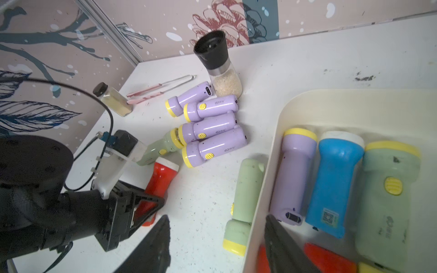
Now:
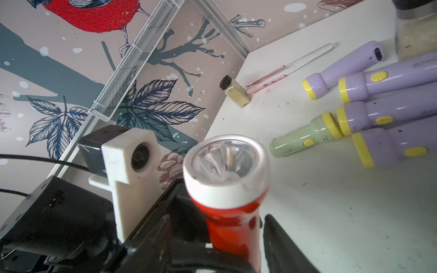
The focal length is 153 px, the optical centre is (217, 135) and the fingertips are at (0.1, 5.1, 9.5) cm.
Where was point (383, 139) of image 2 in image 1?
[194, 149]
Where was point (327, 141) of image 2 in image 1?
[173, 150]
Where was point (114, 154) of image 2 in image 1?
out of view
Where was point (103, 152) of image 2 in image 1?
out of view
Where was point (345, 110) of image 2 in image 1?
[182, 128]
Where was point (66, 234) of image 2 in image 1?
out of view
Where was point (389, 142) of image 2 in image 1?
[197, 151]
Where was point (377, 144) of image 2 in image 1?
[191, 152]
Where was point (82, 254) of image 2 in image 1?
out of view
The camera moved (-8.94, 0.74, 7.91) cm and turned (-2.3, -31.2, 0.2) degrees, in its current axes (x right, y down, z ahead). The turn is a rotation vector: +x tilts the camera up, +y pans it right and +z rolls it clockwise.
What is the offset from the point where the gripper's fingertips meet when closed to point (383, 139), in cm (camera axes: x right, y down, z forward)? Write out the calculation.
In image 1: (194, 149)
Lens distortion: small
Without the rotation = (194, 149) rotated by (2.3, 31.2, -0.2) degrees = (281, 143)
Disparity in x = 281 − 383 = -102 px
Pixels from centre = 281 − 217 = 64 px
Depth = (focal length × move right − pixels from centre × move ahead) ÷ disparity = (153 × (-8.94) − 64 × 7.91) ÷ (-102) = (-1367.82 − 506.24) ÷ (-102) = -1874.06 ÷ (-102) = 18.4 cm
Right of the camera = (x − centre x) × depth ÷ focal length = (383 − 217) × 18.4 ÷ 153 = 20.0 cm
Down from the camera = (y − centre y) × depth ÷ focal length = (139 − 135) × 18.4 ÷ 153 = 0.5 cm
From the fingertips = (right, down, depth) − fingertips = (20.0, 0.5, 18.4) − (0.1, 5.1, 9.5) = (19.9, -4.6, 8.9) cm
Between the fingers? no
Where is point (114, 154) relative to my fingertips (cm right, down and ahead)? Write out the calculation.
In image 1: out of view, so can't triangulate
Depth by eye ≈ 10.0 cm
Right of the camera = (x − centre x) × depth ÷ focal length = (114 − 217) × 10.0 ÷ 153 = -6.7 cm
Down from the camera = (y − centre y) × depth ÷ focal length = (154 − 135) × 10.0 ÷ 153 = 1.2 cm
From the fingertips = (right, down, depth) − fingertips = (-6.7, 1.2, 10.0) − (0.1, 5.1, 9.5) = (-6.8, -3.9, 0.5) cm
Between the fingers? no
